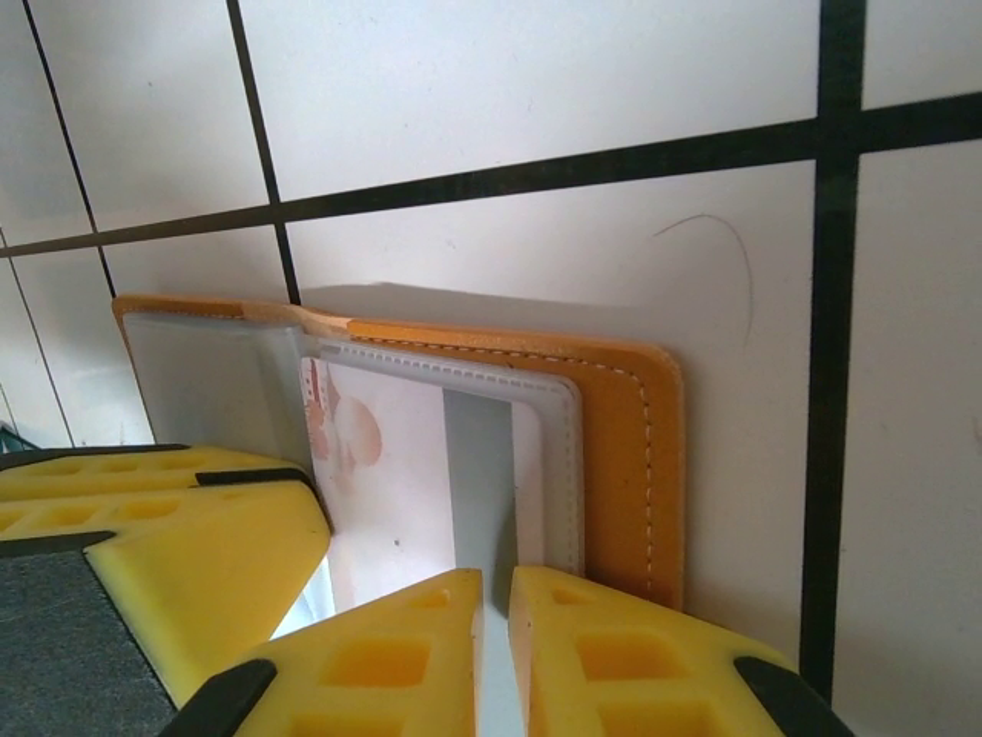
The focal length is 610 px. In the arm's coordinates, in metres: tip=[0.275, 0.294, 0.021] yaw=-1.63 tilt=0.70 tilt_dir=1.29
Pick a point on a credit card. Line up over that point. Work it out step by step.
Credit card: pixel (392, 492)
Spot straight below the gripper: (512, 591)
Error right in the picture ≈ -0.027 m
Error up in the picture ≈ 0.009 m
Picture right, in the arm's axes = (cos(yaw), sin(yaw)) = (cos(-1.63), sin(-1.63)) = (-0.059, -0.998)
Picture up, in the arm's axes = (-sin(yaw), cos(yaw)) = (0.998, -0.059)
Move = error right · picture right + error up · picture up = -0.027 · (-0.059, -0.998) + 0.009 · (0.998, -0.059) = (0.011, 0.026) m
New position = tip + move = (0.275, 0.294) + (0.011, 0.026) = (0.286, 0.320) m
Distance to move = √(0.011² + 0.026²) = 0.028 m
Lined up before the move (within 0.02 m)? 0.028 ≥ 0.02, so no
